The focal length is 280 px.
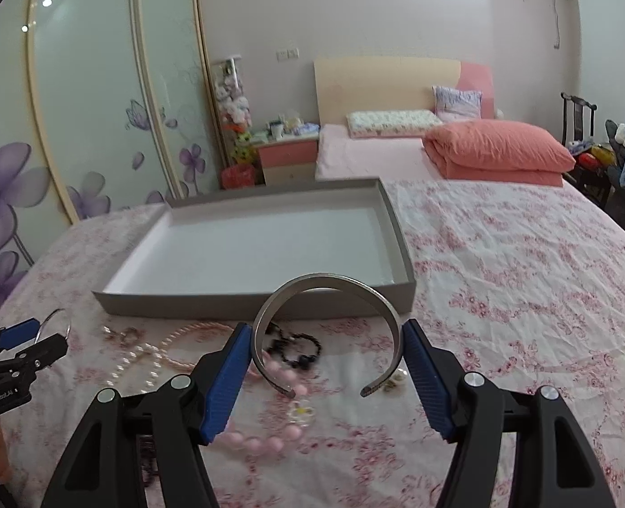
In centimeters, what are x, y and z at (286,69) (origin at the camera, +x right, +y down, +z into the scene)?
(-22.4, -147.0, 185.1)

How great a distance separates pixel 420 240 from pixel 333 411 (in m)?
0.202

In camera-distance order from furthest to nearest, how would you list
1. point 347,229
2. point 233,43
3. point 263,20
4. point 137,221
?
point 233,43 > point 263,20 > point 137,221 > point 347,229

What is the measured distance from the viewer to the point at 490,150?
0.921 metres

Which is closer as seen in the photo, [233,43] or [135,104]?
[135,104]

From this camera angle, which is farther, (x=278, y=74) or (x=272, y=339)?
(x=278, y=74)

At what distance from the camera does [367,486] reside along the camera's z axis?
11.3 centimetres

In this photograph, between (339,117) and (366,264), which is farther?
(339,117)

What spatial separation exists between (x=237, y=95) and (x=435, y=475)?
227.5cm

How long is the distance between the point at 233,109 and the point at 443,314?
85.08 inches

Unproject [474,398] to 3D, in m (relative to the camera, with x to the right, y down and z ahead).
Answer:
(0.045, 0.041, 0.061)

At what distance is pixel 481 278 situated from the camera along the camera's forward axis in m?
0.227

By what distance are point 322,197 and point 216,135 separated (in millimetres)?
2157

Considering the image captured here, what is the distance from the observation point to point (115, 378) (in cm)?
18.5

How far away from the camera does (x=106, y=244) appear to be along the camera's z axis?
1.294ft

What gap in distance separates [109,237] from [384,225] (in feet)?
1.555

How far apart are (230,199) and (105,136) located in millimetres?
1165

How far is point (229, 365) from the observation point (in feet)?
0.291

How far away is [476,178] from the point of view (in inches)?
39.85

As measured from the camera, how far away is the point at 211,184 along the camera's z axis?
207.7 centimetres

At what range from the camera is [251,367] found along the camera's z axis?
19.1 cm

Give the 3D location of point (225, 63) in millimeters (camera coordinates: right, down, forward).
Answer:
(-696, -1467, 1696)

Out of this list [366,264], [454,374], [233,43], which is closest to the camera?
[454,374]
